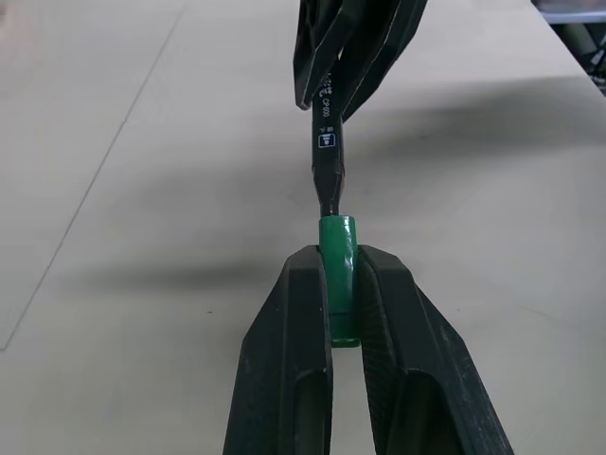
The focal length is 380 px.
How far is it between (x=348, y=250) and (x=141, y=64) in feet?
1.127

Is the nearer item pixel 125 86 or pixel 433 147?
pixel 433 147

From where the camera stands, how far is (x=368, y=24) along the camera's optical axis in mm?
110

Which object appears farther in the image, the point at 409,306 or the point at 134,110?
the point at 134,110

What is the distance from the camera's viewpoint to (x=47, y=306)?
0.200 metres

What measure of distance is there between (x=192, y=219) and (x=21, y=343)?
107mm

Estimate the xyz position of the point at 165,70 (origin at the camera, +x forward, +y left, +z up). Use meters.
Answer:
(0.340, 0.126, 0.145)

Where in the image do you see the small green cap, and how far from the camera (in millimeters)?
(338, 275), 93 millimeters

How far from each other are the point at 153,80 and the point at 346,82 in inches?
10.86

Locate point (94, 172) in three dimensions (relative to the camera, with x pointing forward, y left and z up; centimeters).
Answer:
(26.2, 14.7, 4.0)

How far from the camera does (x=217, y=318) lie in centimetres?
18.2

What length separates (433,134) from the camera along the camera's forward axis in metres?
0.252

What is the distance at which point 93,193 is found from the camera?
24.9 centimetres

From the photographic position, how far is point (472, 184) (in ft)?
0.736

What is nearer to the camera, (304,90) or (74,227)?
(304,90)

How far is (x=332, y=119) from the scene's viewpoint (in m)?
0.116

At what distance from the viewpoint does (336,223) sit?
100 millimetres

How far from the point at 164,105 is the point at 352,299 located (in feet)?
0.903
